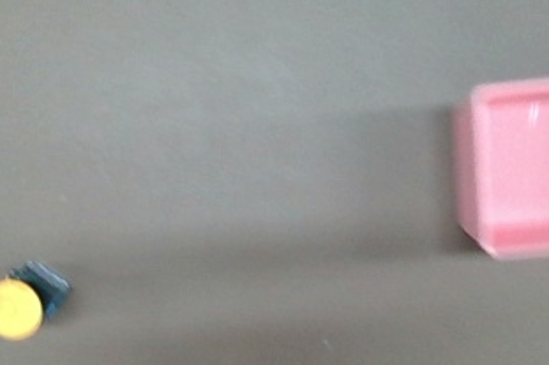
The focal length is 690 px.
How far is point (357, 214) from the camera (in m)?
0.512
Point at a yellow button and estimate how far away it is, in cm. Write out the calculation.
Position in the image: (13, 307)
Opposite edges: (12, 279), (12, 339)
Size in pixels = 339 − 279 = 60 px
Physical size ≈ 4.0 cm
Depth = focal length × physical size ÷ size in pixels = 690 × 4.0 ÷ 60 = 46.0 cm
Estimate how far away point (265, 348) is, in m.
0.527
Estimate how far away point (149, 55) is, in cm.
50.5
